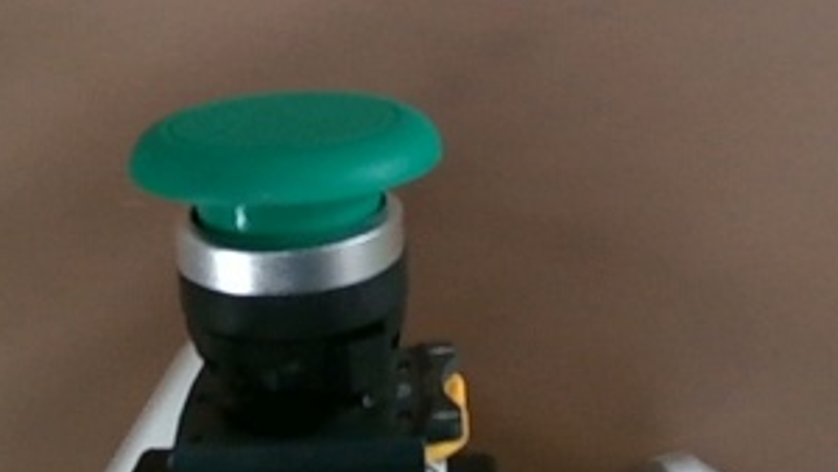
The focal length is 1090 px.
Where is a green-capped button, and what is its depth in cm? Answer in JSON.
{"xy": [289, 157], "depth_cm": 12.9}
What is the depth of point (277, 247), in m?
0.13
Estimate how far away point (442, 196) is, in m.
0.40
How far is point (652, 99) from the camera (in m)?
0.39
